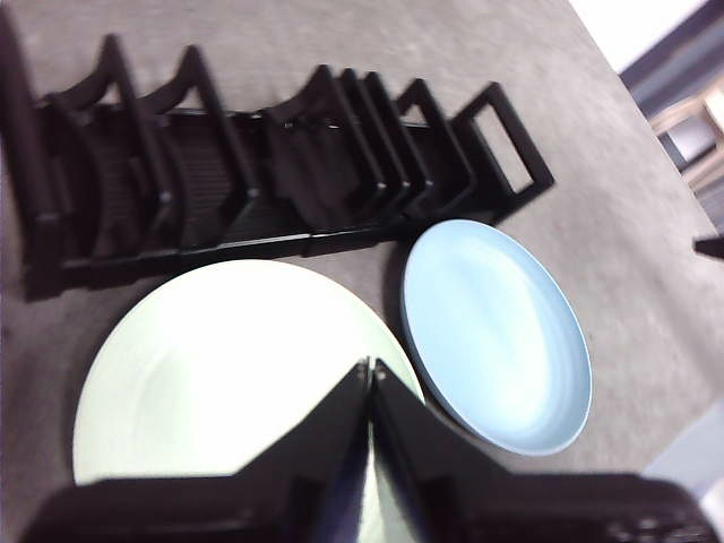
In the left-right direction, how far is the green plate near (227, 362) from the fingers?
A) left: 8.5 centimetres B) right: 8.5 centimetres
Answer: A)
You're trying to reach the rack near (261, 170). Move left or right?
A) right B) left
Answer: B)
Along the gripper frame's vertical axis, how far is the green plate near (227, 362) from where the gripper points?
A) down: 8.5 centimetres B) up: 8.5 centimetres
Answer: A)
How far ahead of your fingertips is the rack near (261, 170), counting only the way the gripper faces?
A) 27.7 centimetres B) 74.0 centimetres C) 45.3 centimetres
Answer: A)
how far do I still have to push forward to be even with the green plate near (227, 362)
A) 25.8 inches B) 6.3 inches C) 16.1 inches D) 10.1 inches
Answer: B)
